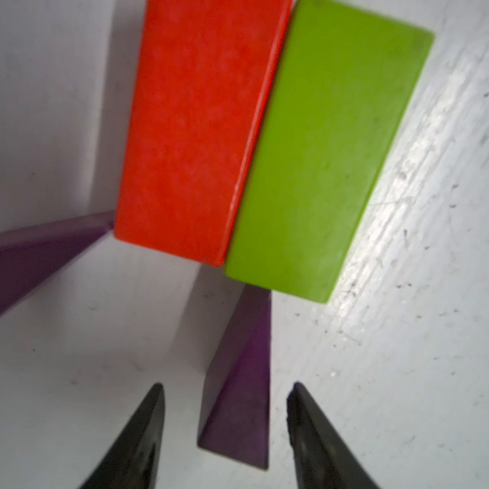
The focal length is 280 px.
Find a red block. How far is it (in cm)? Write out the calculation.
Pixel: (212, 43)
Opposite edges: (134, 101), (257, 134)
Size in the image = √((257 - 134)² + (134 - 101)²) = 127 px
True size ≈ 2.8 cm
Distance from the camera = focal length · true size / size in the image = 280 · 2.8 / 127 = 6.2 cm
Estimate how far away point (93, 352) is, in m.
0.117
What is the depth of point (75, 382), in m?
0.122
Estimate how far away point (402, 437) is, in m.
0.123
